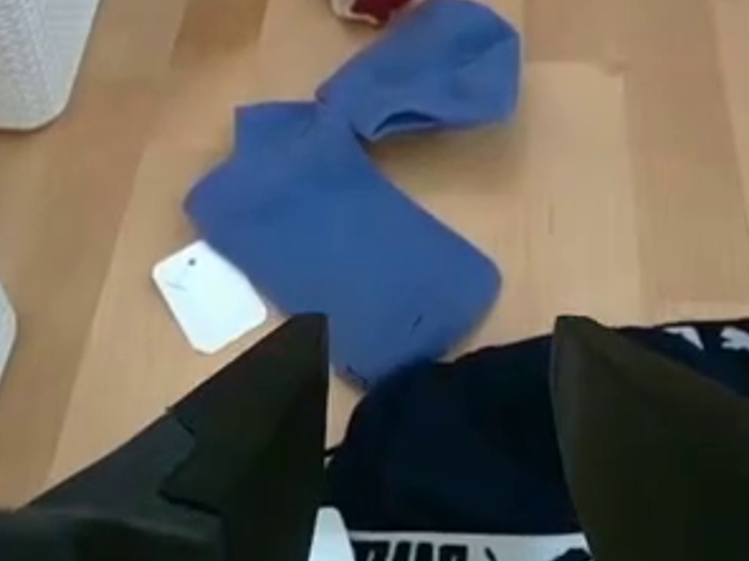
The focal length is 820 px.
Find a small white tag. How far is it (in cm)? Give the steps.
Position in the image: (213, 301)
Endpoints: (173, 315), (241, 275)
Span in pixels = √((241 - 173)² + (315 - 275)²) = 79 px
Physical span ≈ 3.3 cm
Depth = focal length · physical span / span in pixels = 820 · 3.3 / 79 = 34.3 cm
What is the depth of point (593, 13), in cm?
42.1
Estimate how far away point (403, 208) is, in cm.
36.0
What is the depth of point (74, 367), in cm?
34.5
